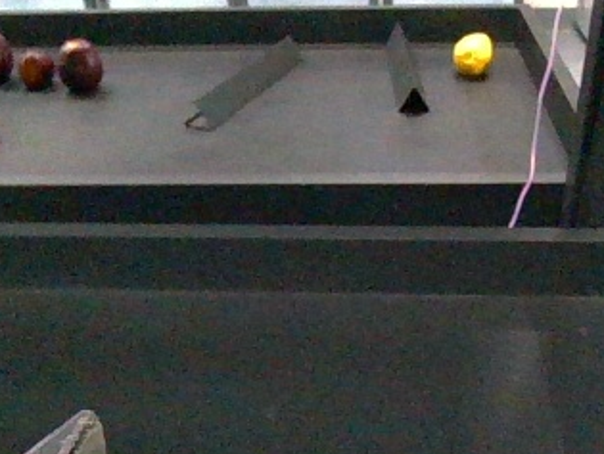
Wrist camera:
Input: how much behind the spot at (514, 408) is the spot at (330, 328)
Use centimetres. Roughly is fine.
Output: Roughly 12 cm farther from the camera.
Input: Give the depth of the spot at (526, 338) relative to the camera. Use centimetres. Roughly is fine.
Output: That's 75 cm.
Input: How far do you reckon the spot at (392, 399) is from the spot at (415, 422), in centimetres? Roughly is fine.
Output: I get 4 cm.
Input: What's the depth of the spot at (392, 399) in this frame, in centimetres? Roughly is fine.
Output: Depth: 69 cm.
Input: please estimate depth for the spot at (348, 301)
Use centimetres. Roughly is fine.
Output: The spot at (348, 301) sits about 82 cm away.
Input: The spot at (415, 422) closer than the spot at (476, 148)? Write 1 for yes and 0 for no.
Output: 1
